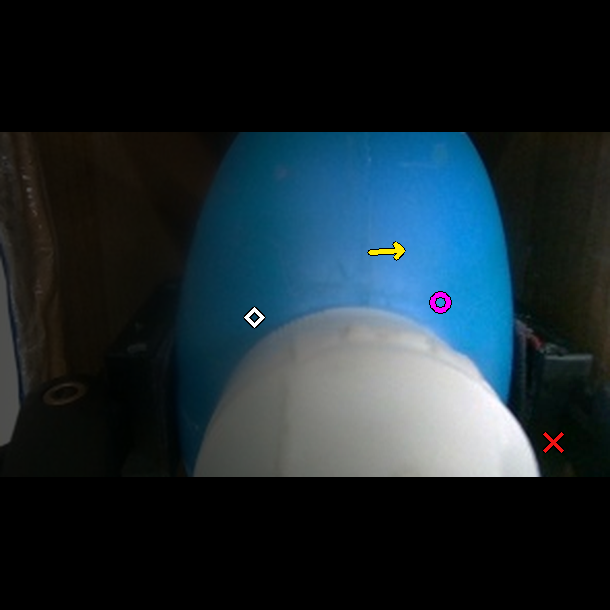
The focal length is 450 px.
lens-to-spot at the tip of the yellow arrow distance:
7.3cm
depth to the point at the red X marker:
8.1cm
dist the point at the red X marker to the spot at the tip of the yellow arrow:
4.3cm
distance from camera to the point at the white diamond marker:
7.2cm
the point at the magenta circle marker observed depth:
7.5cm
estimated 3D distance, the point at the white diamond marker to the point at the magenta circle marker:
3.0cm
